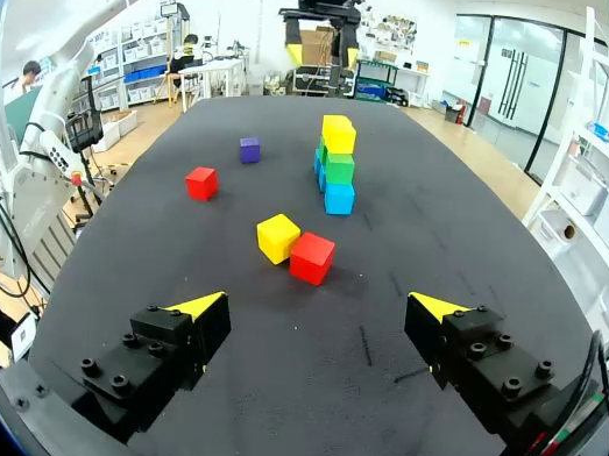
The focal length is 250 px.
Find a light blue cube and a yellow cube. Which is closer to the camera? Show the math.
Light blue cube: at (340, 194), depth ≈ 28.2 cm
Yellow cube: at (278, 233), depth ≈ 21.6 cm
Depths: 21.6 < 28.2
Closer to the camera: yellow cube
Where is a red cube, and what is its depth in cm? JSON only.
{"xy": [312, 254], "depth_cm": 20.3}
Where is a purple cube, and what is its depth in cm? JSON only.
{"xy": [247, 143], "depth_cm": 35.8}
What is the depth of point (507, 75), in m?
2.783
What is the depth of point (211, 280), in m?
0.200
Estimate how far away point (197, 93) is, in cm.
233.7
